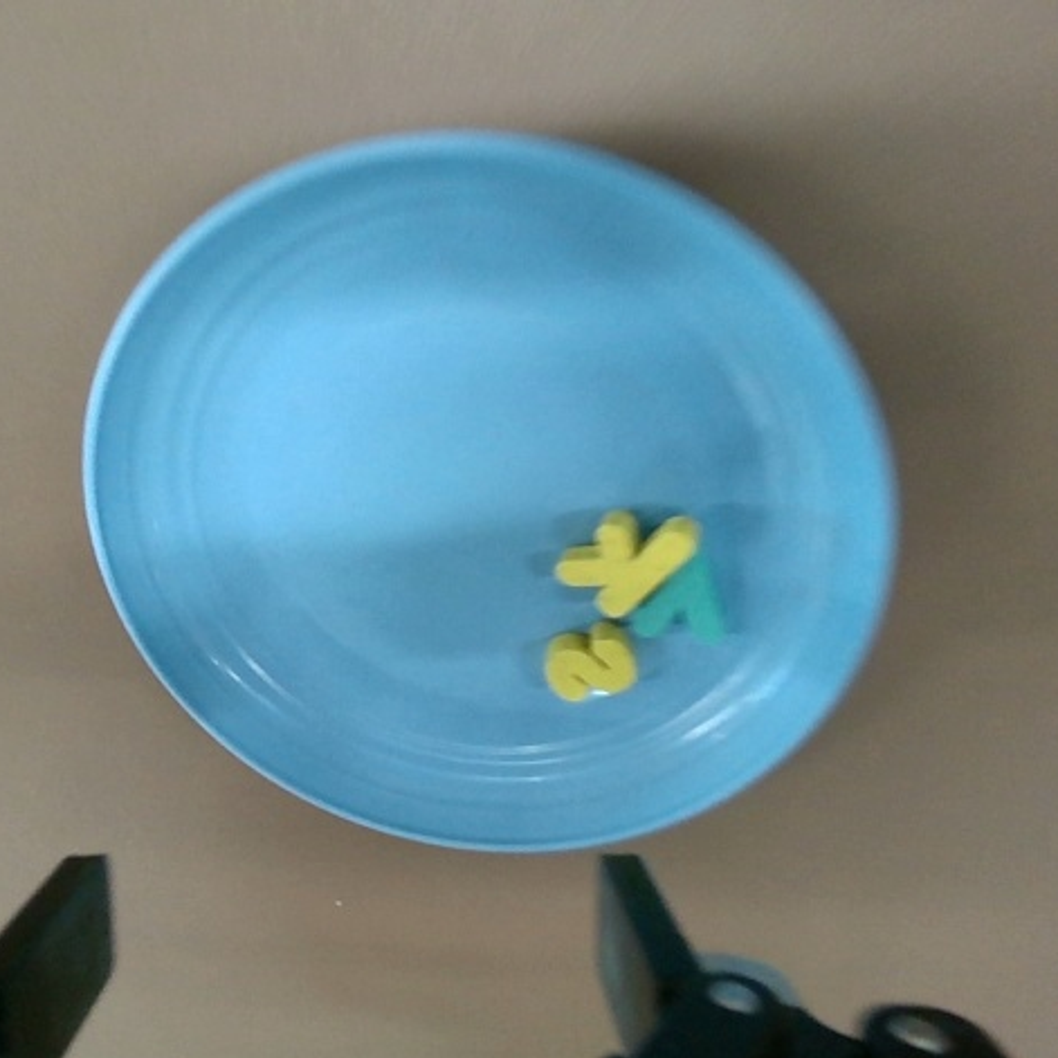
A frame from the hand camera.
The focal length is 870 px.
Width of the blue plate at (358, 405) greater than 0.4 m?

no

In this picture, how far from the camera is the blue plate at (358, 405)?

It's 0.222 m away.

